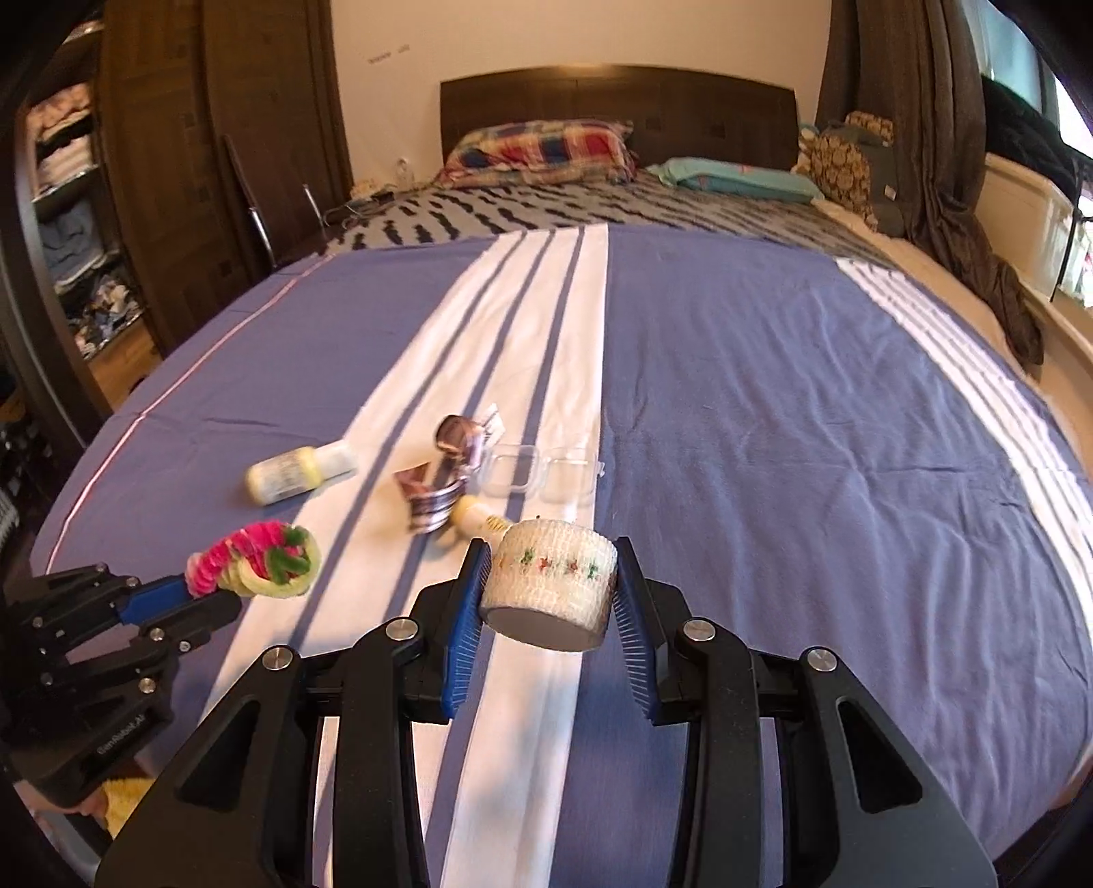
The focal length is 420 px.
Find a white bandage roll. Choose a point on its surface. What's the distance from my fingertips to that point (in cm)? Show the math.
Where the fingertips would meet: pixel (548, 566), depth ≈ 12.9 cm
White bandage roll: pixel (552, 578), depth ≈ 9.7 cm
Forward = object depth - fingertip depth = 9.7 - 12.9 = -3.2 cm
Right of the fingertips ≈ 0.1 cm
Down from the fingertips ≈ -0.6 cm
Distance = √(forward² + right² + down²) = √((-3.2)² + 0.1² + (-0.6)²) = 3.3 cm
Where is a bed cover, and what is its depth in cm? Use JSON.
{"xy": [821, 458], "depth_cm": 25.2}
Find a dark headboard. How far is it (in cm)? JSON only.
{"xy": [681, 112], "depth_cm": 119.3}
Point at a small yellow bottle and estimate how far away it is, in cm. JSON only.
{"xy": [274, 479], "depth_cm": 25.0}
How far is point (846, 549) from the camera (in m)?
0.194
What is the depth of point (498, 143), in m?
1.152
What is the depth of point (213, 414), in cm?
36.2
